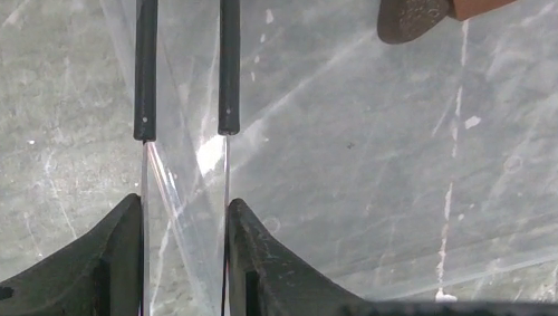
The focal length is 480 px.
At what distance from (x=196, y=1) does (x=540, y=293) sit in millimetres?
290

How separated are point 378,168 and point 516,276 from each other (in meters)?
0.13

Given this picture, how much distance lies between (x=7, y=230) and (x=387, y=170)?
21.7 cm

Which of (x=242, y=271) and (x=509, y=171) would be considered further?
(x=509, y=171)

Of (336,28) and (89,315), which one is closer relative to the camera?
(89,315)

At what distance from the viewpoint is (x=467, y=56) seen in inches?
10.43

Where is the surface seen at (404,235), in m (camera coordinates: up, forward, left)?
(-0.046, 0.304, -0.073)

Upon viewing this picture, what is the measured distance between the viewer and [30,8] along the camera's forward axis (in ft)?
0.69

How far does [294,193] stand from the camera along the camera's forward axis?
0.28 meters

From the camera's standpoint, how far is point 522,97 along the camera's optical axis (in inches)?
11.08

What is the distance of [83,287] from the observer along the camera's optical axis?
0.07 meters

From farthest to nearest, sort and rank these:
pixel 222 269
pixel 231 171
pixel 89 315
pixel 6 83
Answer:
pixel 222 269 → pixel 231 171 → pixel 6 83 → pixel 89 315

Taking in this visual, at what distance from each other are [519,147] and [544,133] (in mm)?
15

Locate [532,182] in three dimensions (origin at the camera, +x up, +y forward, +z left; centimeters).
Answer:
(-1.4, 30.6, -14.6)

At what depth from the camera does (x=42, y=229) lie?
25.5cm

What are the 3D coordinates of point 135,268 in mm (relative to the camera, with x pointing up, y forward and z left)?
(-27, 116, 36)

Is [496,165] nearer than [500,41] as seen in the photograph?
No

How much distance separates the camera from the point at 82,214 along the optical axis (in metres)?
0.26

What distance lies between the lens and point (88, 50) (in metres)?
0.22

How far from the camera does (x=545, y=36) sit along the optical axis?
0.884ft

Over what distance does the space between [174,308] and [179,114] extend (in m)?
0.13

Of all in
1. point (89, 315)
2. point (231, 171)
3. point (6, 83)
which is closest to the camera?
point (89, 315)

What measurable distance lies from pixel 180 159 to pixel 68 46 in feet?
0.27
